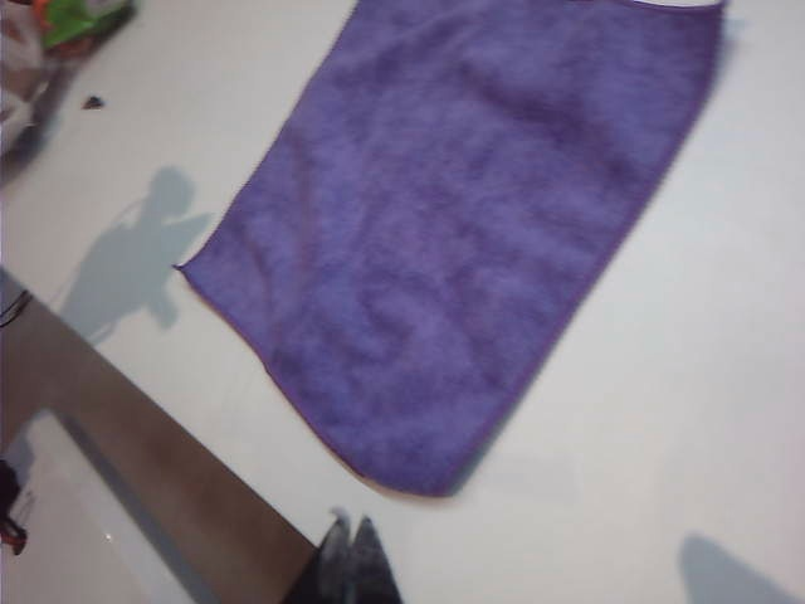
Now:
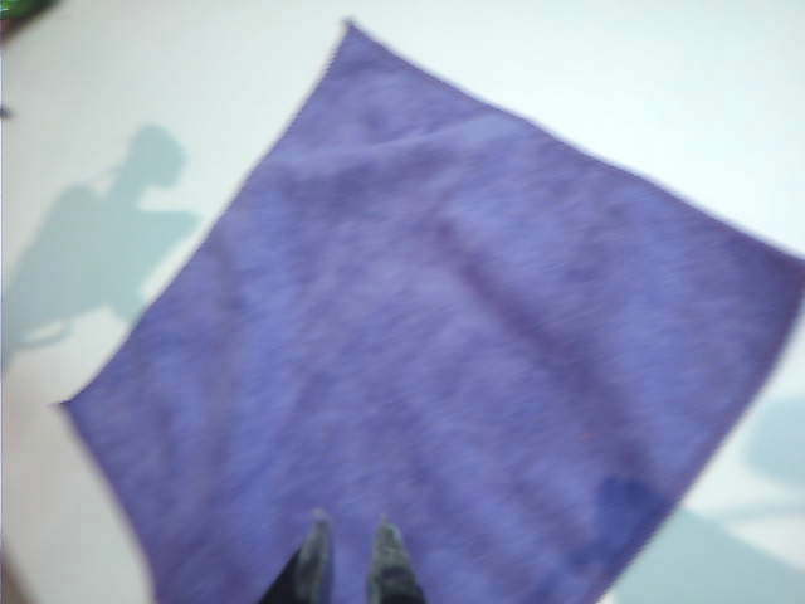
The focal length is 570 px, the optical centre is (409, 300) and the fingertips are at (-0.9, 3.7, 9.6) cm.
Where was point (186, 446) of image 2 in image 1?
[280, 269]
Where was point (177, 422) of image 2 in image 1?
[271, 257]
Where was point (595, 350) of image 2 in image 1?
[584, 107]
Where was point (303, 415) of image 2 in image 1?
[371, 224]
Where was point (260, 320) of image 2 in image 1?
[330, 169]
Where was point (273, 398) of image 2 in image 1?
[346, 219]
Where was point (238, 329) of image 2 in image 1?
[313, 177]
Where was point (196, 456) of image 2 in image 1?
[289, 271]
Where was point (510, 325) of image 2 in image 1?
[520, 116]
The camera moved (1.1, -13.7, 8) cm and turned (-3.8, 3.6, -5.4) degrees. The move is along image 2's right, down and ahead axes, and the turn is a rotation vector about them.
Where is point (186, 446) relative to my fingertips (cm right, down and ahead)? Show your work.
In image 1: (280, 269)
Lens distortion: small
Without the rotation = (280, 269) rotated by (3.8, -3.6, 5.4) degrees = (246, 216)
Shift in y = 216 - 446 = -230 px
Pixels from centre = 216 - 300 = -84 px
Depth = (focal length * move down - pixels from centre * move ahead) / shift = (570 * (-13.7) - (-84) * 8) / (-230) = (-7809 - (-672)) / (-230) = -7137 / (-230) = 31.0 cm
Right of the camera = (x - centre x) * depth / focal length = (186 - 409) * 31.0 / 570 = -12.1 cm
Down from the camera = (y - centre y) * depth / focal length = (446 - 300) * 31.0 / 570 = 7.9 cm
From the fingertips = (right, down, depth) - fingertips = (-12.1, 7.9, 31.0) - (-0.9, 3.7, 9.6) = (-11.2, 4.2, 21.4) cm
If I closed now, would that point be between the fingertips? no
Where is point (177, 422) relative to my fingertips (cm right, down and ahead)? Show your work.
In image 1: (271, 257)
Lens distortion: small
Without the rotation = (271, 257) rotated by (3.8, -3.6, 5.4) degrees = (238, 203)
Shift in y = 203 - 422 = -219 px
Pixels from centre = 203 - 300 = -97 px
Depth = (focal length * move down - pixels from centre * move ahead) / shift = (570 * (-13.7) - (-97) * 8) / (-219) = (-7809 - (-776)) / (-219) = -7033 / (-219) = 32.1 cm
Right of the camera = (x - centre x) * depth / focal length = (177 - 409) * 32.1 / 570 = -13.1 cm
Down from the camera = (y - centre y) * depth / focal length = (422 - 300) * 32.1 / 570 = 6.9 cm
From the fingertips = (right, down, depth) - fingertips = (-13.1, 6.9, 32.1) - (-0.9, 3.7, 9.6) = (-12.2, 3.2, 22.5) cm
If I closed now, would that point be between the fingertips? no
